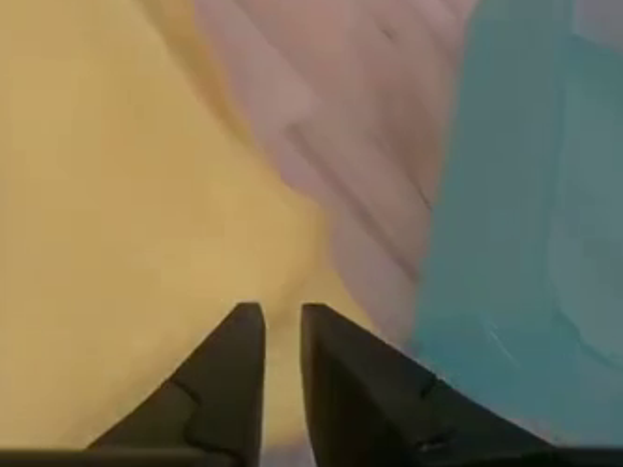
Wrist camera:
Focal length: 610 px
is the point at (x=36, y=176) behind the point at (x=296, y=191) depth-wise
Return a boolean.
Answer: false
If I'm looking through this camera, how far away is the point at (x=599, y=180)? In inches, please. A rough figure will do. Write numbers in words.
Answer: nine inches
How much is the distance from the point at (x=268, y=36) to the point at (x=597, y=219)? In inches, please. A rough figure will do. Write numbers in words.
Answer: five inches
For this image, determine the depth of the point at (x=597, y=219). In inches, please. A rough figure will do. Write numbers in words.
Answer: nine inches
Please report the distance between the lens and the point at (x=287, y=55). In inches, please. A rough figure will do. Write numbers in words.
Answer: eight inches
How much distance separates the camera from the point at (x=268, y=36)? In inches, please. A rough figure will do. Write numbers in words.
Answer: eight inches
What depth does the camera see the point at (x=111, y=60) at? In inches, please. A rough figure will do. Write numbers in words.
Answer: seven inches
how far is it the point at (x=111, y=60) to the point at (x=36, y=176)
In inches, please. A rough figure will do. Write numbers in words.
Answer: two inches
